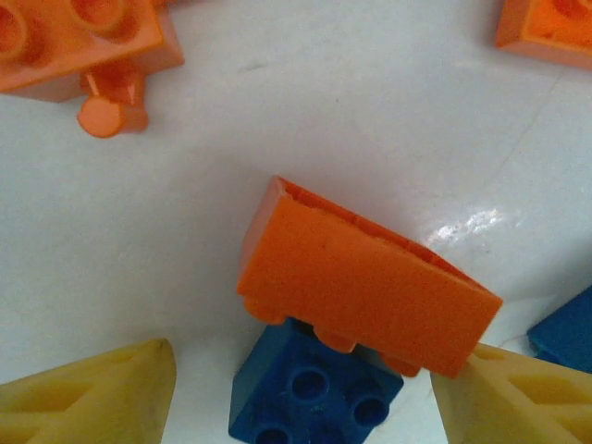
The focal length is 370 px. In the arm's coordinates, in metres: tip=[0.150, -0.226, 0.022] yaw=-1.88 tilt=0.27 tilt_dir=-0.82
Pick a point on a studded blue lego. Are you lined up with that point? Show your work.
Studded blue lego: pixel (561, 337)
Going straight down, the gripper lands at: (302, 356)
Gap right in the picture ≈ 0.073 m
Gap up in the picture ≈ -0.002 m
Picture right, in the arm's axes = (cos(yaw), sin(yaw)) = (cos(-1.88), sin(-1.88)) = (-0.304, -0.953)
Picture up, in the arm's axes = (-sin(yaw), cos(yaw)) = (0.953, -0.304)
Move = gap right × picture right + gap up × picture up = 0.073 × (-0.304, -0.953) + (-0.002) × (0.953, -0.304) = (-0.024, -0.069) m
Target = tip + move = (0.150, -0.226) + (-0.024, -0.069) = (0.126, -0.295) m
Distance to move = √((-0.024)² + (-0.069)²) = 0.073 m
Lined up (within 0.02 m)? 0.073 ≥ 0.02, so no
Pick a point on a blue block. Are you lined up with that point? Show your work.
Blue block: pixel (301, 392)
Going straight down, the gripper lands at: (302, 356)
Gap right in the picture ≈ -0.003 m
Gap up in the picture ≈ -0.001 m
Picture right, in the arm's axes = (cos(yaw), sin(yaw)) = (cos(-1.88), sin(-1.88)) = (-0.304, -0.953)
Picture up, in the arm's axes = (-sin(yaw), cos(yaw)) = (0.953, -0.304)
Move = gap right × picture right + gap up × picture up = -0.003 × (-0.304, -0.953) + (-0.001) × (0.953, -0.304) = (0.000, 0.003) m
Target = tip + move = (0.150, -0.226) + (0.000, 0.003) = (0.150, -0.223) m
Distance to move = √(0.000² + 0.003²) = 0.003 m
Lined up (within 0.02 m)? 0.003 < 0.02, so yes
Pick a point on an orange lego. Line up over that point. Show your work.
Orange lego: pixel (324, 267)
Going straight down, the gripper lands at: (302, 356)
Gap right in the picture ≈ 0.000 m
Gap up in the picture ≈ 0.032 m
Picture right, in the arm's axes = (cos(yaw), sin(yaw)) = (cos(-1.88), sin(-1.88)) = (-0.304, -0.953)
Picture up, in the arm's axes = (-sin(yaw), cos(yaw)) = (0.953, -0.304)
Move = gap right × picture right + gap up × picture up = 0.000 × (-0.304, -0.953) + 0.032 × (0.953, -0.304) = (0.030, -0.010) m
Target = tip + move = (0.150, -0.226) + (0.030, -0.010) = (0.180, -0.236) m
Distance to move = √(0.030² + (-0.010)²) = 0.032 m
Lined up to begin with (within 0.02 m)? 0.032 ≥ 0.02, so no
